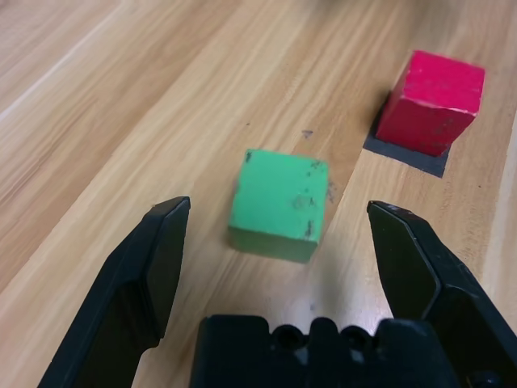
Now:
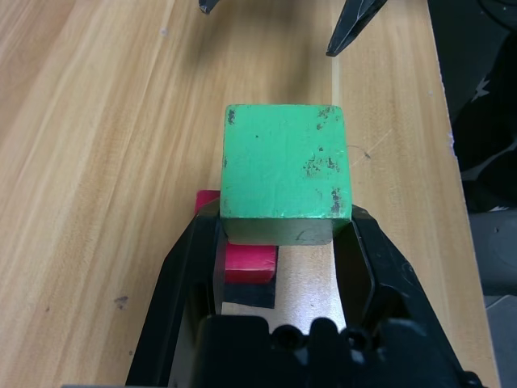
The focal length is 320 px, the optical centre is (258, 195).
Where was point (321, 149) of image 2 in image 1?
moved
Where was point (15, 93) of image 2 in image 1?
out of view
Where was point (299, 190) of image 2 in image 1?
moved
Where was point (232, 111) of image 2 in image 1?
moved
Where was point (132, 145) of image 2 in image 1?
[336, 31]
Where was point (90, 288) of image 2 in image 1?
[285, 119]
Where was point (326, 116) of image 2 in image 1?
moved
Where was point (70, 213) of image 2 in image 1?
[278, 66]
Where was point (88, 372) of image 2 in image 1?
hidden
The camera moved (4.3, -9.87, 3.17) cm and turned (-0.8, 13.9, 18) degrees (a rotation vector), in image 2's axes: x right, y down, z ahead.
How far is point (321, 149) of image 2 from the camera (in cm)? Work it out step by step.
Same point in image 1: it moved, so can't triangulate
Depth: about 9.7 cm
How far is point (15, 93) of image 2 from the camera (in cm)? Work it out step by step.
Same point in image 1: out of view, so can't triangulate
Depth: about 22.4 cm
